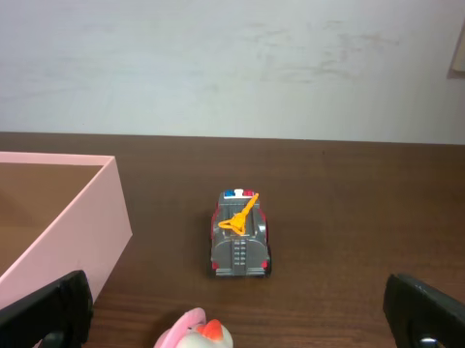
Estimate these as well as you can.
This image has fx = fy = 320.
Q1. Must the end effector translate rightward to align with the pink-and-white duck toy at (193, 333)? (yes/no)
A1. no

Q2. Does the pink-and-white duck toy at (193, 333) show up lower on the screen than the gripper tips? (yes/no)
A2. yes

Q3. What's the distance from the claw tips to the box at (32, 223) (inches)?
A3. 14.5 in

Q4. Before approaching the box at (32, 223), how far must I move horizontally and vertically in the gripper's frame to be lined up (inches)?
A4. left by 9.8 in / down by 5.4 in

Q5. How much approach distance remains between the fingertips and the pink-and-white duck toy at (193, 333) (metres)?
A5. 0.081 m

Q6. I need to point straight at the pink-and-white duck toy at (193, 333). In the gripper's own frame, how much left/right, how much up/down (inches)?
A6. left by 1.3 in / down by 4.9 in

